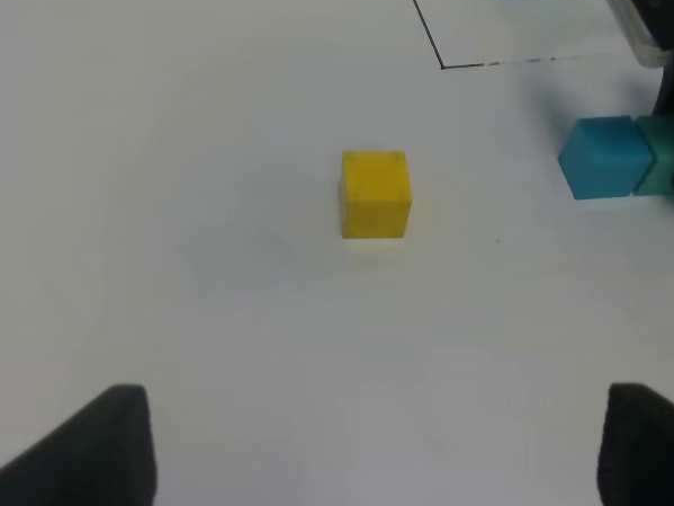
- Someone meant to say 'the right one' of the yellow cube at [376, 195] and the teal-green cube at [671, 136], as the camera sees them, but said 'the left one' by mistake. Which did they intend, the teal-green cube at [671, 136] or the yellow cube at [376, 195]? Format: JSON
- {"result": "the teal-green cube"}
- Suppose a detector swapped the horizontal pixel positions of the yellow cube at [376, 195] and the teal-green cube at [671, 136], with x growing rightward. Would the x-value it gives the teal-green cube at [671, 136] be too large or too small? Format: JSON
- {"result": "too small"}
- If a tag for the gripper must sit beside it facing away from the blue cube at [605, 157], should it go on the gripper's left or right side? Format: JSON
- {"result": "left"}
